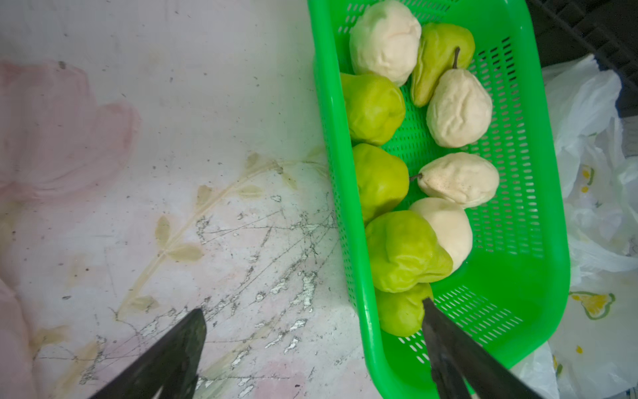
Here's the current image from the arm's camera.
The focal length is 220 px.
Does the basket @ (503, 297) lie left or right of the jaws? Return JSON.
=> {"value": "right"}
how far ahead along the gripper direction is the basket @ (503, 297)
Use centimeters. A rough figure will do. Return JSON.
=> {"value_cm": 13}
